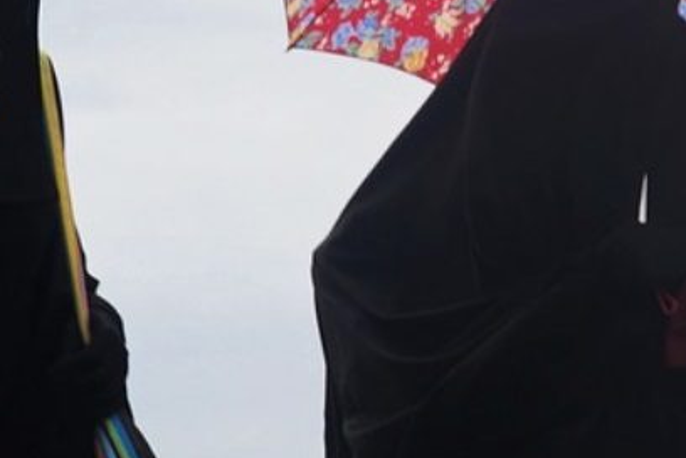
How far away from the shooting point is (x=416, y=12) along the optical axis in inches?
707

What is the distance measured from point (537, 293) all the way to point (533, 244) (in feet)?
0.33

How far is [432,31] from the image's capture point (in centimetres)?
1791

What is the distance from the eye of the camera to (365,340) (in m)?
16.3

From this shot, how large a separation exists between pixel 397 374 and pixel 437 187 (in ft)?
1.34

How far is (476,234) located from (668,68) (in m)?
0.49

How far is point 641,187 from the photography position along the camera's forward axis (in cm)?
1604

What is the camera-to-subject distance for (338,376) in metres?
16.6

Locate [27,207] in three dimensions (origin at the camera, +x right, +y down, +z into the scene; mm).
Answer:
(-540, -36, 14472)

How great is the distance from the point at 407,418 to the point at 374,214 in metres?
0.59

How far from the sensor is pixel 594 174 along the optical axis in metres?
15.9

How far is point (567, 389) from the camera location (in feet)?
51.5

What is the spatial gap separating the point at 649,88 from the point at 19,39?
1806mm

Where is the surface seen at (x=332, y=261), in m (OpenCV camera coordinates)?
(-0.02, 0.06, 16.68)

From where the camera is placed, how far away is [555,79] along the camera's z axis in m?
16.0

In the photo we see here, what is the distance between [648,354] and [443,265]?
0.66m

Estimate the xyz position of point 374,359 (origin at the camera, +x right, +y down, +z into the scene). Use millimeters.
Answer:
(60, 250, 16258)

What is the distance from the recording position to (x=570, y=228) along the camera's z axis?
15860mm
